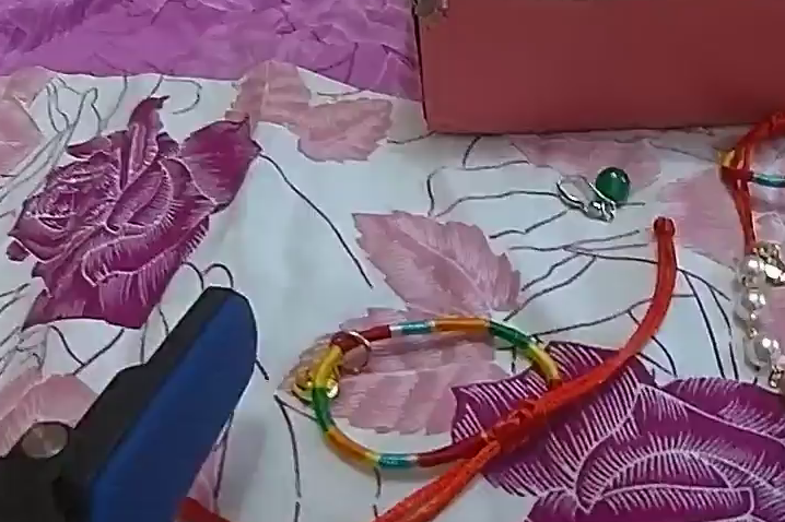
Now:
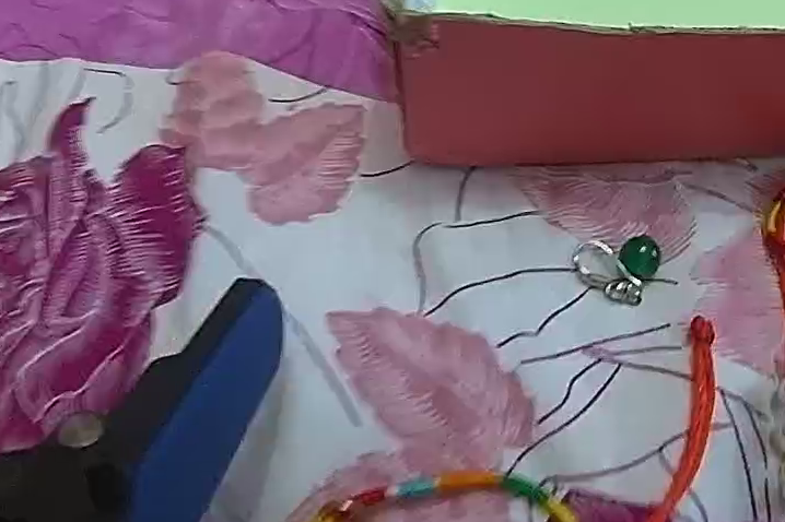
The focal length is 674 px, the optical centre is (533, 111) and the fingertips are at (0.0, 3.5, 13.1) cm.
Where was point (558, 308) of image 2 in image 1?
[543, 219]
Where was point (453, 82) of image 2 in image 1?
[462, 55]
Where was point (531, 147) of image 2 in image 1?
[526, 116]
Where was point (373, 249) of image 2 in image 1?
[393, 180]
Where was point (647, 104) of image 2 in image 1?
[612, 68]
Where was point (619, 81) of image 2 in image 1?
[587, 46]
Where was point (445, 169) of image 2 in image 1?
[456, 137]
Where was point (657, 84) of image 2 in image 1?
[617, 49]
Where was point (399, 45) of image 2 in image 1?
[419, 21]
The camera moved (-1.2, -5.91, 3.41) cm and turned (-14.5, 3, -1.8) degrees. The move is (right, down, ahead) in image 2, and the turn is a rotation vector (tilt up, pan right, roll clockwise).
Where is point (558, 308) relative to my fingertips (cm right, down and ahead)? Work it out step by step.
In image 1: (543, 219)
Lens distortion: small
Corrected for the turn = (543, 219) rotated by (14.5, -3, 1.8) degrees = (507, 47)
Shift in y = 47 − 308 = -261 px
Pixels from centre = 47 − 111 = -64 px
Depth = (focal length × move down − pixels from centre × move ahead) / shift = (674 × (-5.91) − (-64) × 3.41) / (-261) = (-3983.34 − (-218.24)) / (-261) = -3765.1 / (-261) = 14.4 cm
Right of the camera ≈ 0.5 cm
Down from the camera ≈ 4.4 cm
From the fingertips = (right, down, depth) − fingertips = (0.5, 4.4, 14.4) − (0.0, 3.5, 13.1) = (0.5, 0.9, 1.3) cm
Between the fingers? maybe
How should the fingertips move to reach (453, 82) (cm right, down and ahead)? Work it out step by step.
In image 1: (462, 55)
Lens distortion: small
Corrected for the turn = (462, 55) rotated by (14.5, -3, 1.8) degrees = (426, -128)
Shift in y = -128 − 82 = -210 px
Pixels from centre = -128 − 111 = -239 px
Depth = (focal length × move down − pixels from centre × move ahead) / shift = (674 × (-5.91) − (-239) × 3.41) / (-210) = (-3983.34 − (-814.99)) / (-210) = -3168.35 / (-210) = 15.1 cm
Right of the camera = (x − centre x) × depth / focal length = (453 − 533) × 15.1 / 674 = -1.8 cm
Down from the camera = (y − centre y) × depth / focal length = (82 − 111) × 15.1 / 674 = -0.6 cm
From the fingertips = (right, down, depth) − fingertips = (-1.8, -0.6, 15.1) − (0.0, 3.5, 13.1) = (-1.8, -4.1, 2.0) cm
Between the fingers? no
